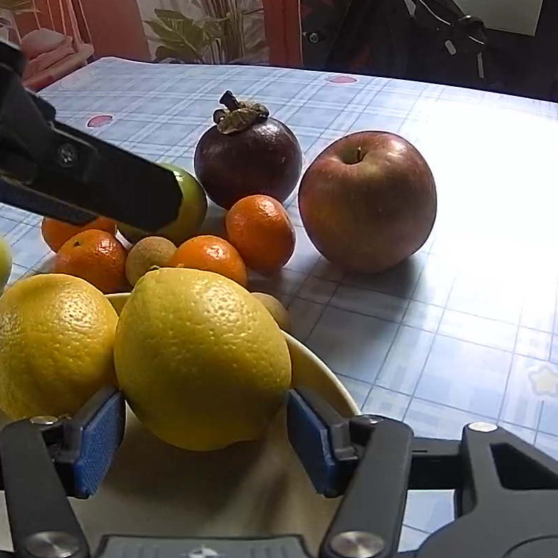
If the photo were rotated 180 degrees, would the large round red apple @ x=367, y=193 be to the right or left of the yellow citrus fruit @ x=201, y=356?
Left.
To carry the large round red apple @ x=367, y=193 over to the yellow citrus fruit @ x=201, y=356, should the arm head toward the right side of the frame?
No.
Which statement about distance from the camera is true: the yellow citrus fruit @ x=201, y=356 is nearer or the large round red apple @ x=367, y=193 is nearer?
The yellow citrus fruit is nearer.
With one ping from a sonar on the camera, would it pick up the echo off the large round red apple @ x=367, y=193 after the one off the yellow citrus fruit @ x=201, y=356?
Yes.
